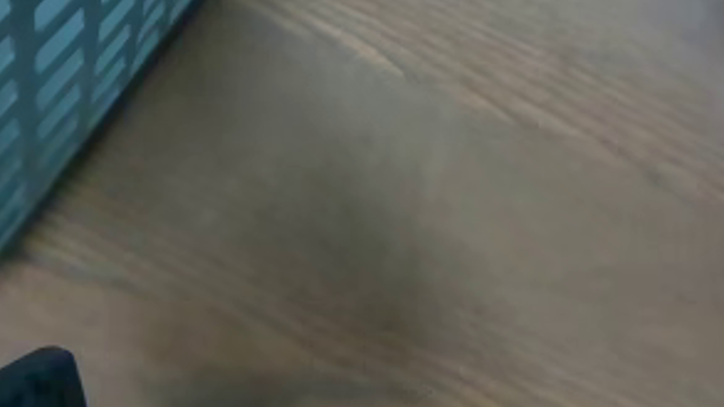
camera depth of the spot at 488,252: 441mm
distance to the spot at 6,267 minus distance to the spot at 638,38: -161mm
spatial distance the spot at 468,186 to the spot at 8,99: 246mm
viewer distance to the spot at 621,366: 425mm
